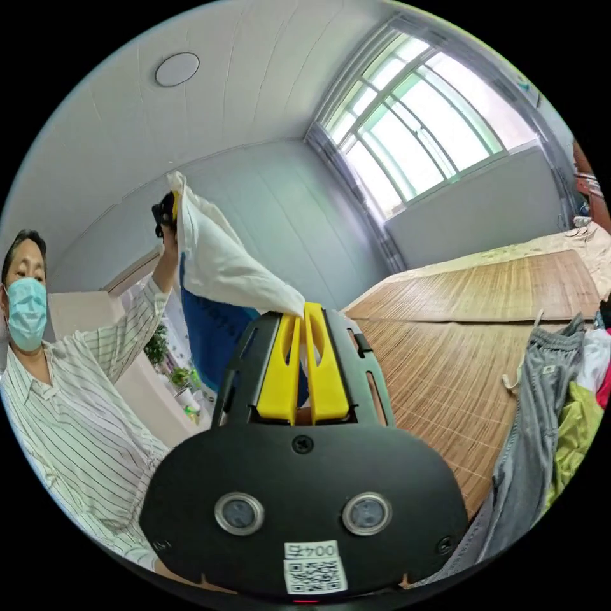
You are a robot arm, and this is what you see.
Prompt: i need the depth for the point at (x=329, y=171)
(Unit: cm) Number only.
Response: 237.9

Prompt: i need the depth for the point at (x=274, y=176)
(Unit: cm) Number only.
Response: 208.5

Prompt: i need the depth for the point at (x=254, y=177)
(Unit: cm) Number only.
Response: 198.7

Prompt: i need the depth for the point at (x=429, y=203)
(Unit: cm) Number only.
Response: 155.9

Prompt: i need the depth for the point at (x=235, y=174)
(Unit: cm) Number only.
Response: 189.7

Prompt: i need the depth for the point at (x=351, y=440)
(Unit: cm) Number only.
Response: 4.5

